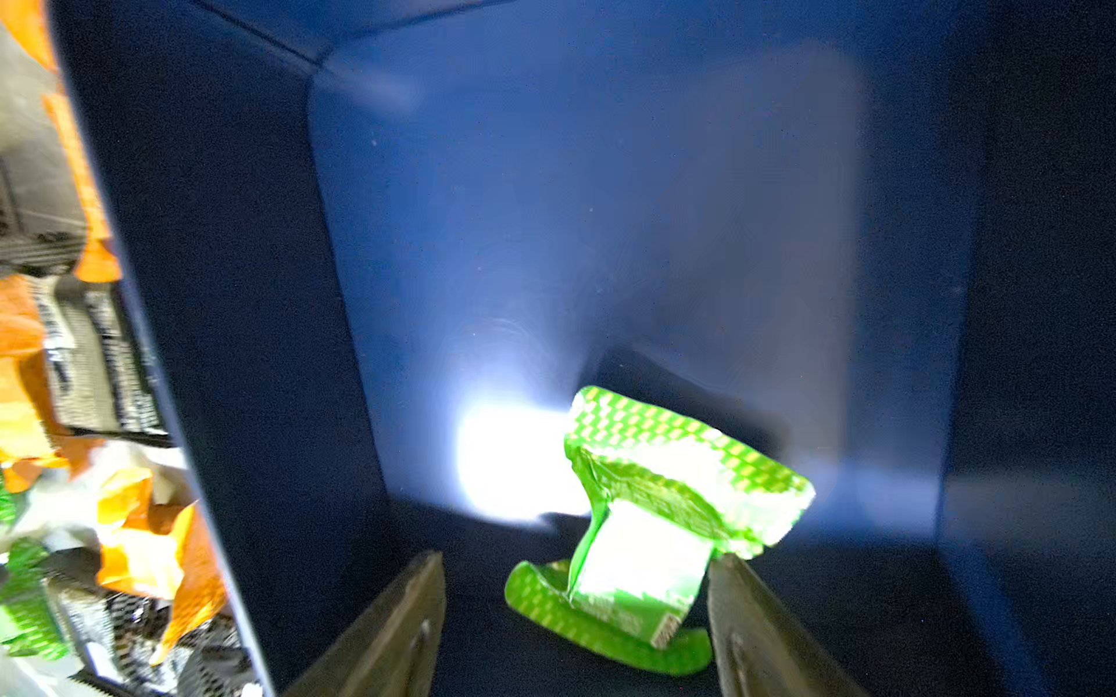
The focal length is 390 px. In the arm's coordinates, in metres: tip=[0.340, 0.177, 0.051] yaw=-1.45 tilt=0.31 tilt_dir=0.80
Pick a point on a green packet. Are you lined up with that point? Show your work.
Green packet: pixel (691, 497)
Spot straight below the gripper: (586, 499)
Error right in the picture ≈ 0.032 m
Error up in the picture ≈ 0.002 m
Picture right, in the arm's axes = (cos(yaw), sin(yaw)) = (cos(-1.45), sin(-1.45)) = (0.121, -0.993)
Picture up, in the arm's axes = (-sin(yaw), cos(yaw)) = (0.993, 0.121)
Move = error right * picture right + error up * picture up = 0.032 * (0.121, -0.993) + 0.002 * (0.993, 0.121) = (0.006, -0.032) m
New position = tip + move = (0.340, 0.177) + (0.006, -0.032) = (0.346, 0.145) m
Distance to move = sqrt(0.006^2 + (-0.032)^2) = 0.033 m
Lined up (within 0.02 m)? 0.033 >= 0.02, so no
